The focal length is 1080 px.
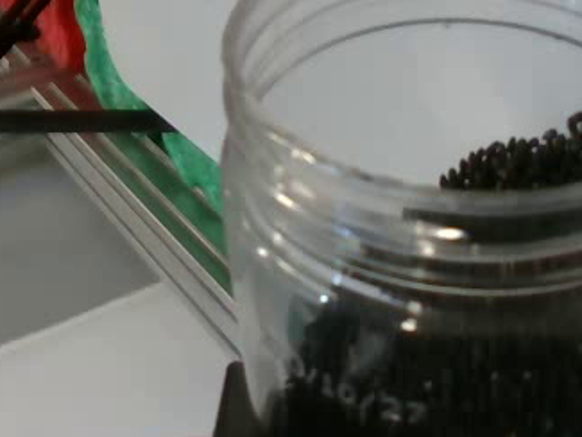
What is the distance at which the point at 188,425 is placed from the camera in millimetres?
730

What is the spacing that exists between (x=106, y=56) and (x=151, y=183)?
0.11 metres

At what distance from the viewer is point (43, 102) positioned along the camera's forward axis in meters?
0.98

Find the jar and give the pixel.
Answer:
(477,244)

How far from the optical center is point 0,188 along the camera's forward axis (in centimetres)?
97.9

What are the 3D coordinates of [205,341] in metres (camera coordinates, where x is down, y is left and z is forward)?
(0.091, 0.063, 0.798)

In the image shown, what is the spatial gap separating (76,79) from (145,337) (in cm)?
29.0

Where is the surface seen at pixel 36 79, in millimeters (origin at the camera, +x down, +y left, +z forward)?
(-130, 237, 1001)

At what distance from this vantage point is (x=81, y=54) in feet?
3.08

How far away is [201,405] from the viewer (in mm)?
744

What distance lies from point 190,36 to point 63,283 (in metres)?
0.34

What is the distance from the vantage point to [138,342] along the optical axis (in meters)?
0.80

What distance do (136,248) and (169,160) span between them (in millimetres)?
77

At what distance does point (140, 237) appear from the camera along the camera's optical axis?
2.751ft

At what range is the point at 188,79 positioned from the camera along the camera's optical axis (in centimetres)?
60.9
